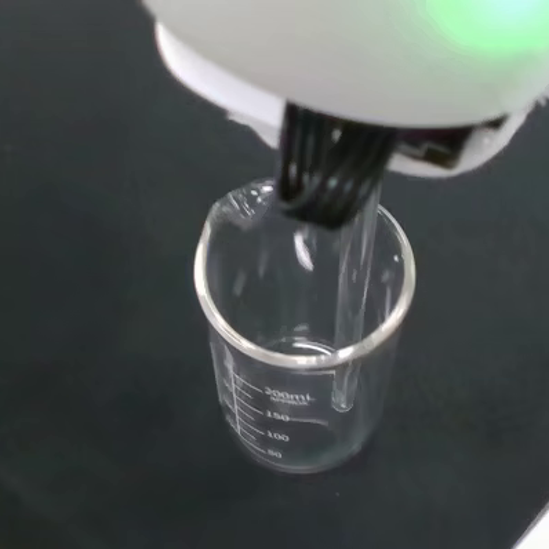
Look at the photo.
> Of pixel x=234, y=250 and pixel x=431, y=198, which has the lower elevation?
pixel x=431, y=198
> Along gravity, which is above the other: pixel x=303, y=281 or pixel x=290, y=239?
pixel x=290, y=239
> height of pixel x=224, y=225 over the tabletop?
around 9.2 cm
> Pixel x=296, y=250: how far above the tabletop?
around 6.9 cm
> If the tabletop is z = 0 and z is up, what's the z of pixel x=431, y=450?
around 0.0 cm
